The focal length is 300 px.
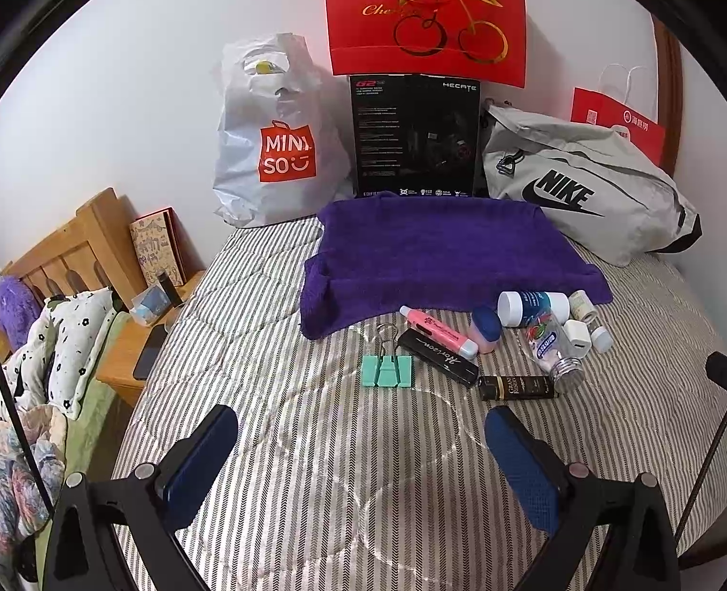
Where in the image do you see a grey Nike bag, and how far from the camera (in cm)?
(582, 192), 34.5 cm

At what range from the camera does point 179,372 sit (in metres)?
0.264

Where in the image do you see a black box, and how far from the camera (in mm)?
(416, 138), 438 mm

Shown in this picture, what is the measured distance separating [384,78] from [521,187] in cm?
28.5

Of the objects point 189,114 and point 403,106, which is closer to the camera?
point 403,106

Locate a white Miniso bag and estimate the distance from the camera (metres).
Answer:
(275,138), 0.377 metres

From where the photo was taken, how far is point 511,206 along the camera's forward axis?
42.8 cm

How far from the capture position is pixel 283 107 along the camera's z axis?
32.5cm

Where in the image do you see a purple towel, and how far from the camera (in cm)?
[443,259], 36.5 cm

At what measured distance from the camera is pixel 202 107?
47.8 centimetres

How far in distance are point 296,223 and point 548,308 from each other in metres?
0.401

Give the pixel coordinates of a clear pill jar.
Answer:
[556,352]

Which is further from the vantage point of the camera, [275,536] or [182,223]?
[182,223]

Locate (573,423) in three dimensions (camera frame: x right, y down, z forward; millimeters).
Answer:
(181, 104, 188)

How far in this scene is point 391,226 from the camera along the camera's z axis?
43.4cm

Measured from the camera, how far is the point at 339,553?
0.138 metres

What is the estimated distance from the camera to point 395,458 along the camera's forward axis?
0.626ft

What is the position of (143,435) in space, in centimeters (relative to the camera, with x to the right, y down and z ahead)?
(-21.8, 13.1, 20.6)

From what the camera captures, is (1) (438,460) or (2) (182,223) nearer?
(1) (438,460)

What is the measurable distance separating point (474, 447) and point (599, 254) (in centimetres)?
39.5

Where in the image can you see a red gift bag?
(429, 28)

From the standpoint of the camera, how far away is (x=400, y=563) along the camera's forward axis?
0.130m

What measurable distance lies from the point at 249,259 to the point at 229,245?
76mm
